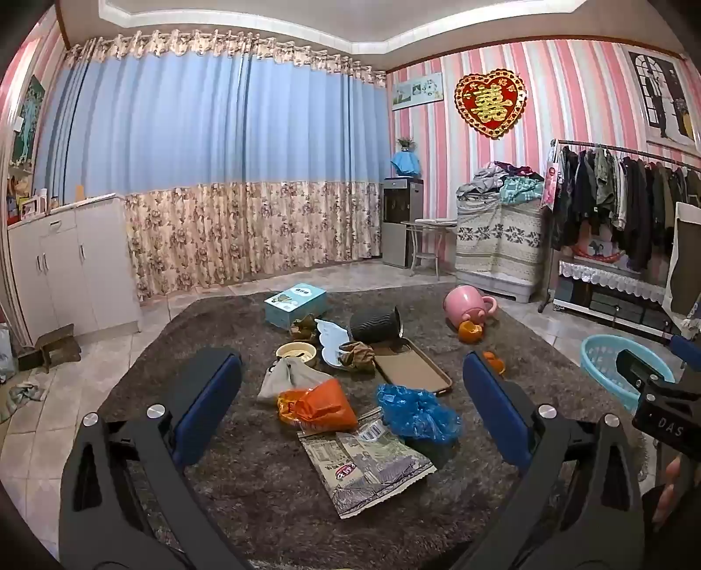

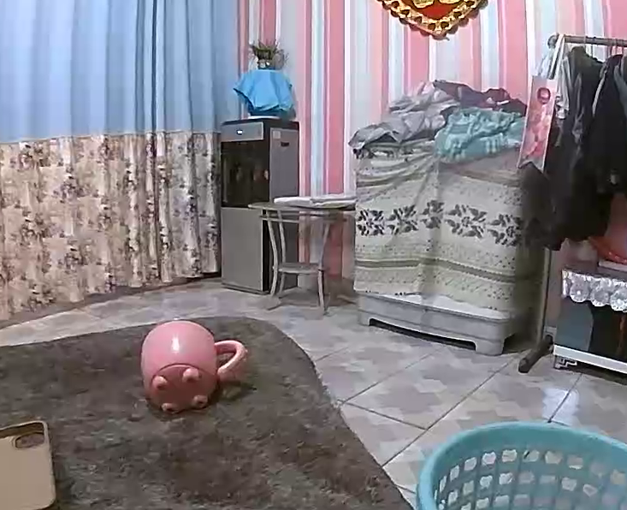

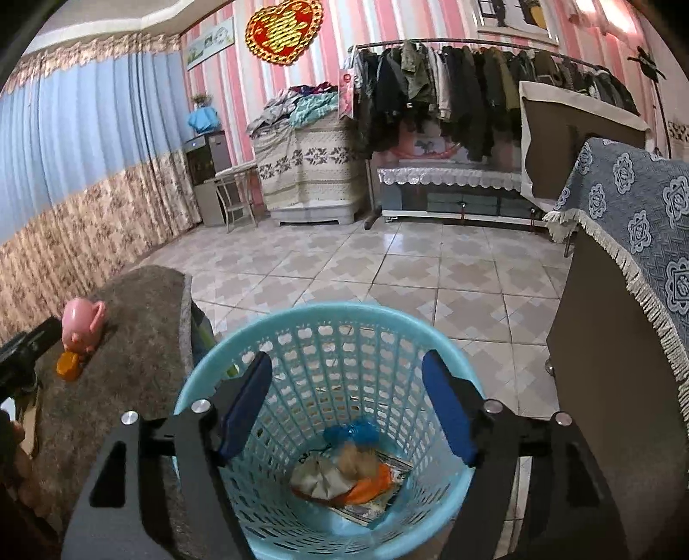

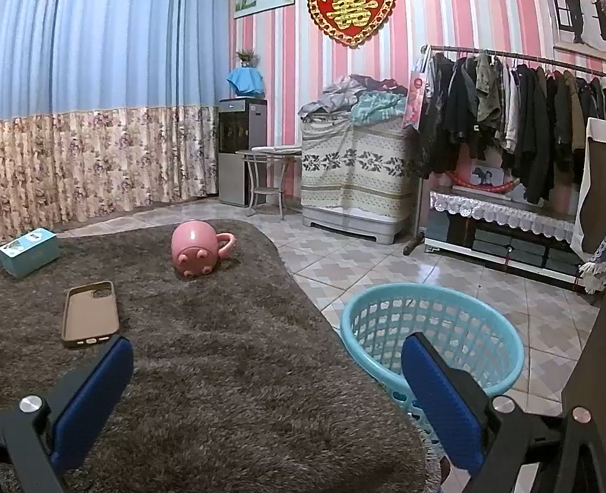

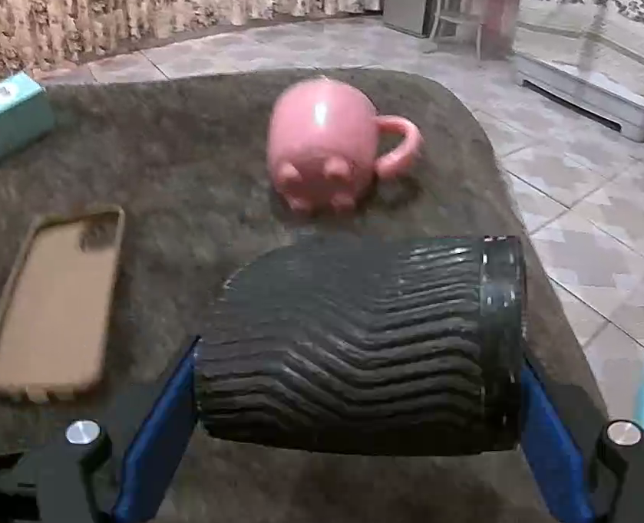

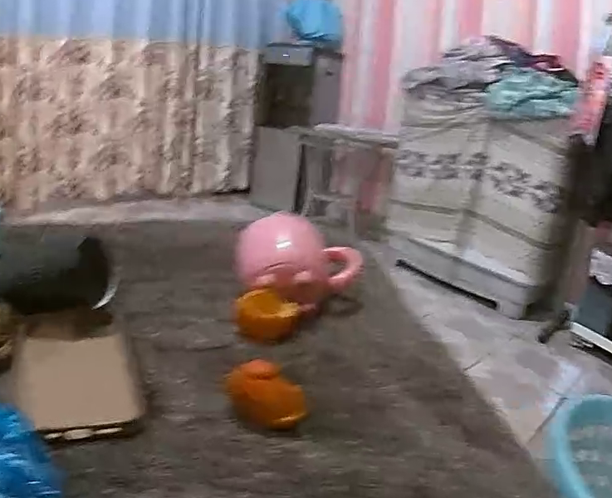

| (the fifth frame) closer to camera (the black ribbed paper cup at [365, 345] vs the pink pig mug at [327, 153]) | The black ribbed paper cup |
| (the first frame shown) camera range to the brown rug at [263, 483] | 18.9 cm |
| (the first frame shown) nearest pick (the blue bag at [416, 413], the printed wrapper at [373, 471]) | The printed wrapper |
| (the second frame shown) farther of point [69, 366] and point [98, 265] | Point [98, 265] |
